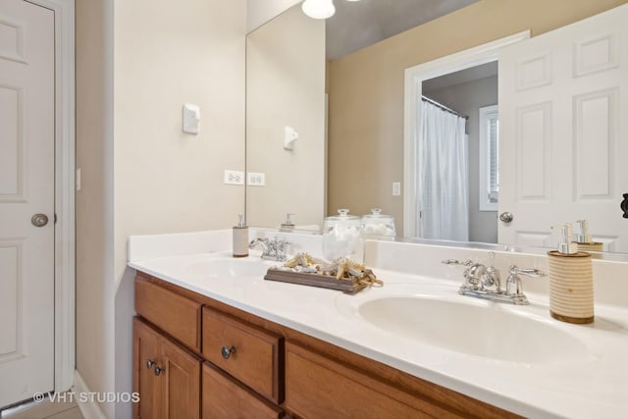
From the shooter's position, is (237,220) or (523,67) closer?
(523,67)

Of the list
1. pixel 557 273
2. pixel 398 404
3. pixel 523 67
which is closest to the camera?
pixel 398 404

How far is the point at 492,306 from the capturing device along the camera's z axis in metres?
0.73

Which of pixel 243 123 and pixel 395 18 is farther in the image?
pixel 243 123

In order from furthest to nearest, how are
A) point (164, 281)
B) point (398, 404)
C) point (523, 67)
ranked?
1. point (164, 281)
2. point (523, 67)
3. point (398, 404)

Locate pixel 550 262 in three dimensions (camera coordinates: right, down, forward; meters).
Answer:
(0.50, 0.11, 0.67)

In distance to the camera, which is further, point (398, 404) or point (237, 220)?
point (237, 220)

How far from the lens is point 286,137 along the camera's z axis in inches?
65.0

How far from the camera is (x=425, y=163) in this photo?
1.11 metres

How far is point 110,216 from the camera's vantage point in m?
1.26

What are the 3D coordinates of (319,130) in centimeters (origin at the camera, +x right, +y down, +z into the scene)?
(2, -36, 145)

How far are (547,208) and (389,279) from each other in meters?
0.47

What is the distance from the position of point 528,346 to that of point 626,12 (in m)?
0.81

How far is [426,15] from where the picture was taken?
1.10 meters

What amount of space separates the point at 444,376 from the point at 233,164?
144cm

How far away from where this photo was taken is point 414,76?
1131mm

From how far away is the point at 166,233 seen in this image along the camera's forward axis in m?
1.39

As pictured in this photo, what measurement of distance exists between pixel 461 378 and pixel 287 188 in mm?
1294

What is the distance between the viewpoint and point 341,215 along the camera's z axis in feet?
4.37

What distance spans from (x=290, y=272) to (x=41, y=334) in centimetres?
154

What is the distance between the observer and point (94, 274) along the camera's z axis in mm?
1453

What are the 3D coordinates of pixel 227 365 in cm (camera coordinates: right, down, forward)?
(-22, 40, 81)

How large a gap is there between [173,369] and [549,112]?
4.38ft
